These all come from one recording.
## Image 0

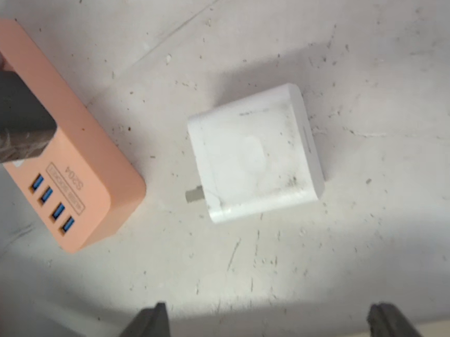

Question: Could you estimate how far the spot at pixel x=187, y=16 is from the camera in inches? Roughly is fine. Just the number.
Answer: 8

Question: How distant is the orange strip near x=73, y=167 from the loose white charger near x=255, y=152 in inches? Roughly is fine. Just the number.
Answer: 4

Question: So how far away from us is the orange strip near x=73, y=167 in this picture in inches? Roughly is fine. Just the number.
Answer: 8

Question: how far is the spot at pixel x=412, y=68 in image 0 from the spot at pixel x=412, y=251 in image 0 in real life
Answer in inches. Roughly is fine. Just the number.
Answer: 3

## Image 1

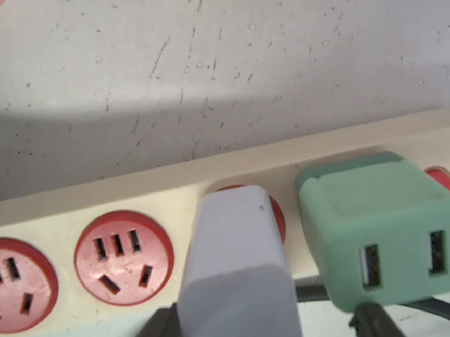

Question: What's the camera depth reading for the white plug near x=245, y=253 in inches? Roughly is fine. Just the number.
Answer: 4

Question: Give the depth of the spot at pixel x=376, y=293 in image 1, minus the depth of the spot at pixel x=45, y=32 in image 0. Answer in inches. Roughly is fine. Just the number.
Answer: -6

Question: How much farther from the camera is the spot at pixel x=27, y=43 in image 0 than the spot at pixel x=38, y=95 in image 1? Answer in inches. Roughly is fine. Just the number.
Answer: 3

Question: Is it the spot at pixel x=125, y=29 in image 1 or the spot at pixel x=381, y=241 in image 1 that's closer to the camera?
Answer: spot at pixel x=381, y=241 in image 1

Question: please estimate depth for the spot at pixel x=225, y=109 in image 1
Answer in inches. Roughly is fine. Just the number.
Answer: 7

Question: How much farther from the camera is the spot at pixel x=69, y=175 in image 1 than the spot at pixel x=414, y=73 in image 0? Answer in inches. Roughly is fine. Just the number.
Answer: 1

